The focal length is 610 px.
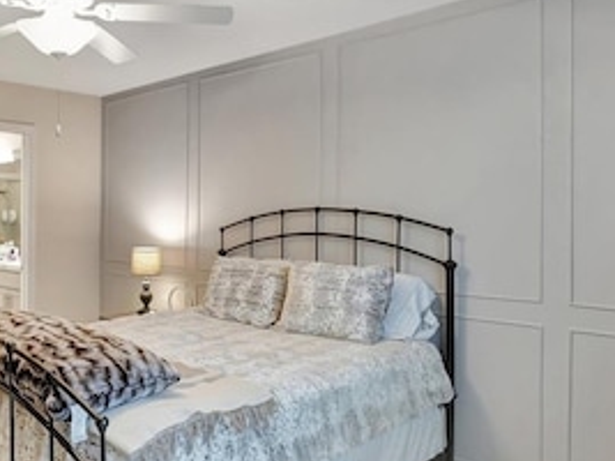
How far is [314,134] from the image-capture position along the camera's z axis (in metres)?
4.09

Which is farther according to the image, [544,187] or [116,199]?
[116,199]

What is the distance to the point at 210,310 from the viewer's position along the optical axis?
3.86m

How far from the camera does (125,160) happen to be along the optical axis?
16.9 feet

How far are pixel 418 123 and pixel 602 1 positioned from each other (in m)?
0.95

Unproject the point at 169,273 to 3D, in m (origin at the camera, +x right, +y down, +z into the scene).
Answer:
(-1.12, 0.34, 4.78)

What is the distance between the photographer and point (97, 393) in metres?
1.79

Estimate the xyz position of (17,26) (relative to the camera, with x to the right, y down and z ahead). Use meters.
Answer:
(-1.16, -0.83, 2.27)

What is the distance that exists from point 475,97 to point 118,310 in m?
3.35

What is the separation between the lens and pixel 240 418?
206cm

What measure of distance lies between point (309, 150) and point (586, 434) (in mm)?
2092

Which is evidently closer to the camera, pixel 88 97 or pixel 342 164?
pixel 342 164

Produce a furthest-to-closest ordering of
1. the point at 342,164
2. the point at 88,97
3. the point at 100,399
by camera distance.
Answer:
the point at 88,97 > the point at 342,164 > the point at 100,399

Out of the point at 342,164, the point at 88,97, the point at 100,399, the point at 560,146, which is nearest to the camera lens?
the point at 100,399

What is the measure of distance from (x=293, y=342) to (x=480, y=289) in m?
1.04

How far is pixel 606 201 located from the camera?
323cm

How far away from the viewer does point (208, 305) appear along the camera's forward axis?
3.89 meters

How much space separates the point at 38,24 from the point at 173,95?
8.49 ft

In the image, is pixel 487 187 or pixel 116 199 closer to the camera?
pixel 487 187

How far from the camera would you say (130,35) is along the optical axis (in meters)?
3.60

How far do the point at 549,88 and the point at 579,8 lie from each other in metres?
0.37

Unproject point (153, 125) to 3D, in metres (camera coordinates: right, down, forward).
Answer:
(-1.30, -0.87, 4.95)

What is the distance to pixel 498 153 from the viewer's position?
3.49 metres
